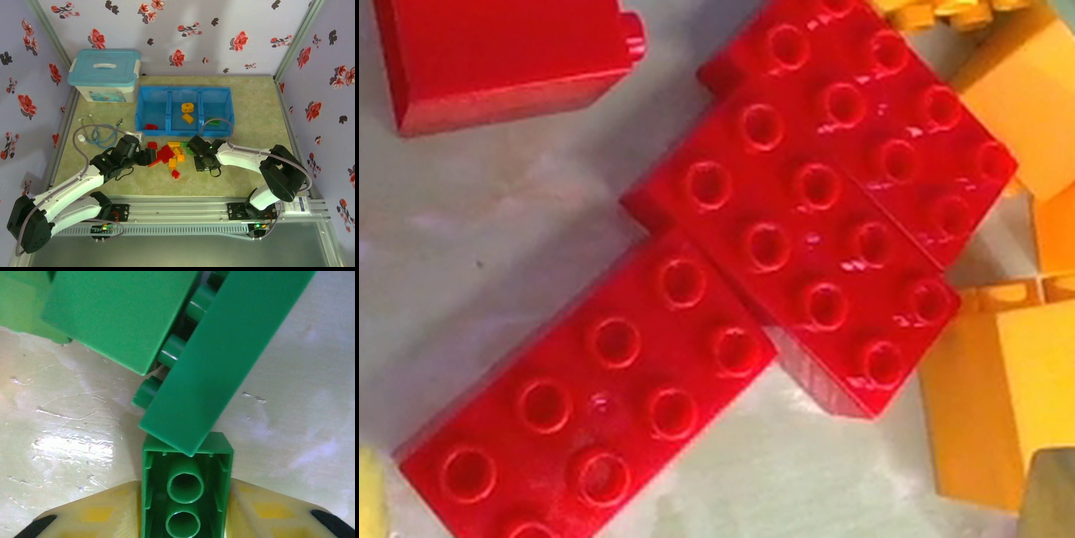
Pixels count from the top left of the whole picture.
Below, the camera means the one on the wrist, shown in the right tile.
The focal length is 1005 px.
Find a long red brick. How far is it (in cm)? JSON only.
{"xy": [599, 416], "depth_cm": 17.3}
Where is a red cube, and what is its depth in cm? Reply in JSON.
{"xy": [500, 14], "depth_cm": 16.9}
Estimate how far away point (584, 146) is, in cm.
20.3
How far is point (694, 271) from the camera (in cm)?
18.2
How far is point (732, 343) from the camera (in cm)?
18.2
